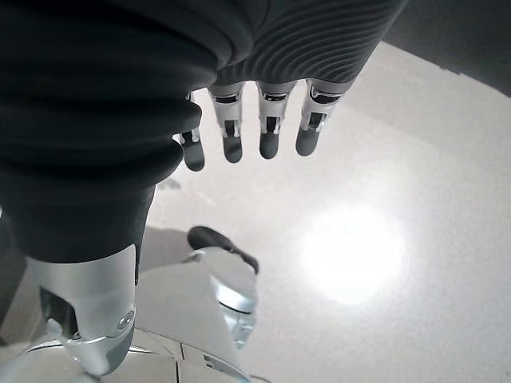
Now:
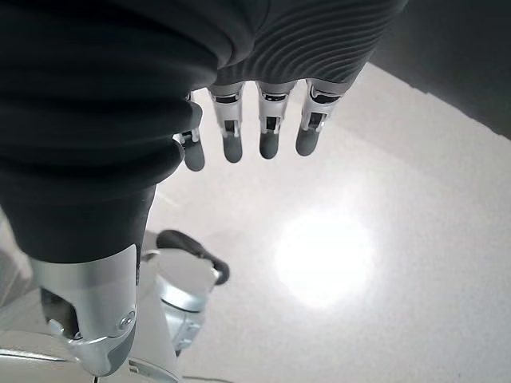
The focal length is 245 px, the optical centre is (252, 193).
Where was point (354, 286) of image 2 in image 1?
[388, 279]
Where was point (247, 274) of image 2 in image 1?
[276, 269]
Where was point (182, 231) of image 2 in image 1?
[211, 227]
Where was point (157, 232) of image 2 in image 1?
[186, 230]
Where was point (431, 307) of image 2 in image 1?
[474, 301]
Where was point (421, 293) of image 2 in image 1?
[462, 286]
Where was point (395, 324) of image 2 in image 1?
[435, 319]
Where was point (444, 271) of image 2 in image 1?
[487, 263]
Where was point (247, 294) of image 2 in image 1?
[277, 289]
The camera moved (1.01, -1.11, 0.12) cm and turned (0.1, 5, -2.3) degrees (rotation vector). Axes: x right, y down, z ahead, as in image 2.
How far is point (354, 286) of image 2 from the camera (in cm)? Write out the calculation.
In image 1: (388, 279)
Lens distortion: small
Corrected for the turn = (388, 279) rotated by (-0.1, -5, 2.3) degrees = (358, 281)
Shift in y = 281 - 286 = -5 px, too small to triangulate
Depth by eye ~ 59.5 cm
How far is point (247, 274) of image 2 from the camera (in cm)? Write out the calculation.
In image 1: (276, 269)
Lens distortion: small
Corrected for the turn = (276, 269) rotated by (-0.1, -5, 2.3) degrees = (251, 270)
Shift in x = 251 - 247 = 4 px, too small to triangulate
Depth by eye ~ 58.5 cm
